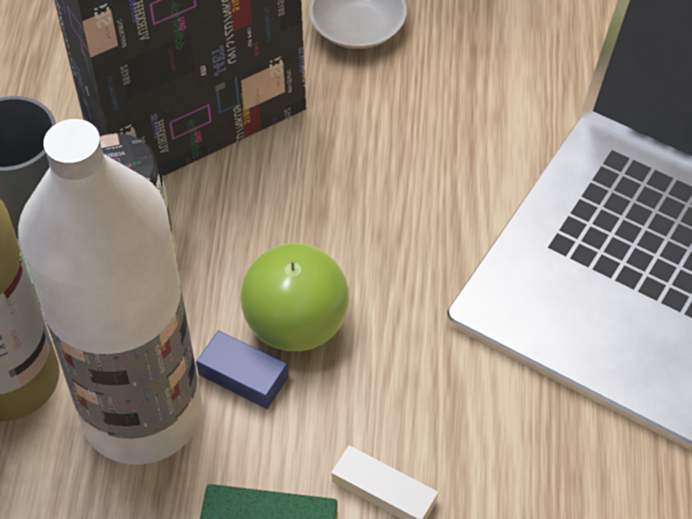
Relative to the camera, the block at (383, 485) sits at a depth of 1006 mm.
The camera is separated from the bowl at (357, 21) by 1262 mm.
As far as I can tell, the bottle at (112, 298) is 854 mm from the camera.
